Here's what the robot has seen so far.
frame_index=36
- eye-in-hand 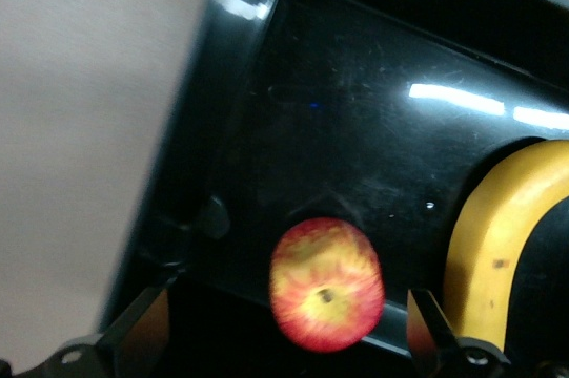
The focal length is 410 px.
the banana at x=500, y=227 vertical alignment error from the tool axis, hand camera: Up: 1.3 cm.
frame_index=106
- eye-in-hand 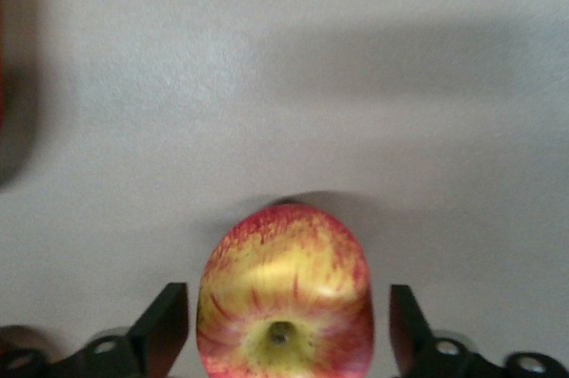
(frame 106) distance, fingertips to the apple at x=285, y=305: 3.3 cm.
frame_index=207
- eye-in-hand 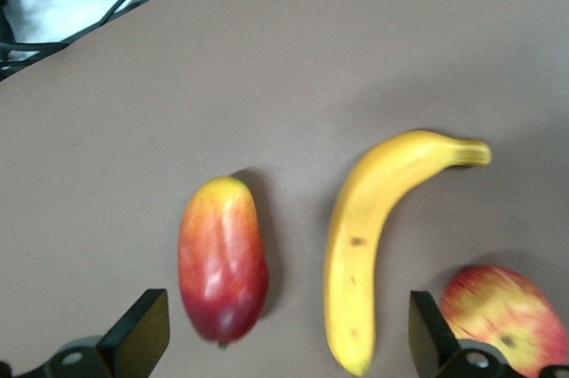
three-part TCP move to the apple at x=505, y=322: Right: 12.3 cm / down: 4.1 cm / forward: 7.0 cm.
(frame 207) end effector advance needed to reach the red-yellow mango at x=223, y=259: 11.5 cm.
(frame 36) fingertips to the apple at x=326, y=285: 6.0 cm.
